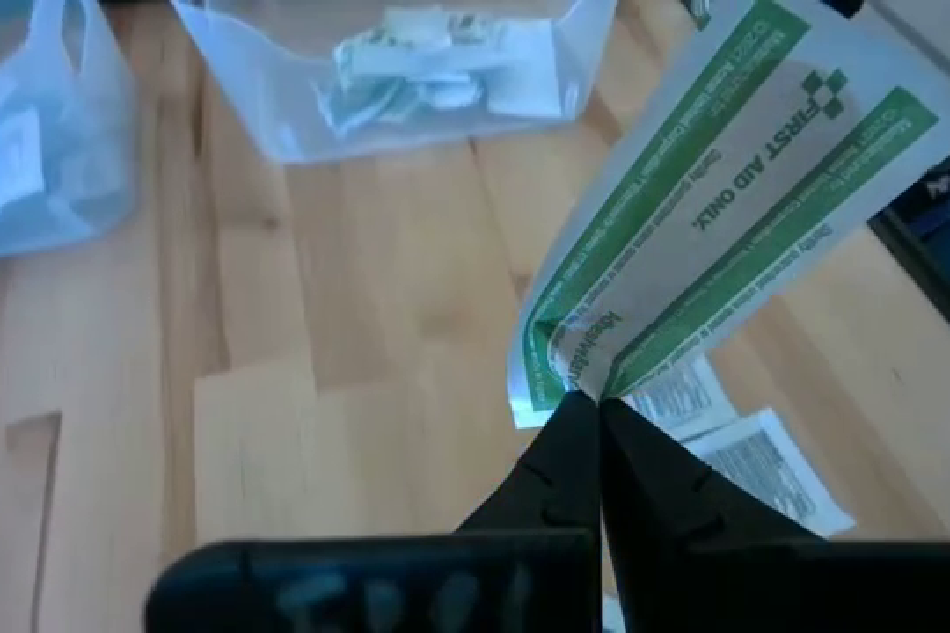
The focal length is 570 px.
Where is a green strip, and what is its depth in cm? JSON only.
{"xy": [901, 120], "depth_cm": 8.1}
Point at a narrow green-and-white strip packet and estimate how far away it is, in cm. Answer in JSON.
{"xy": [799, 122], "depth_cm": 8.6}
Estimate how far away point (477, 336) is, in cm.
23.7
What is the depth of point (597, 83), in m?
0.338
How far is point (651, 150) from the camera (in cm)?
9.3
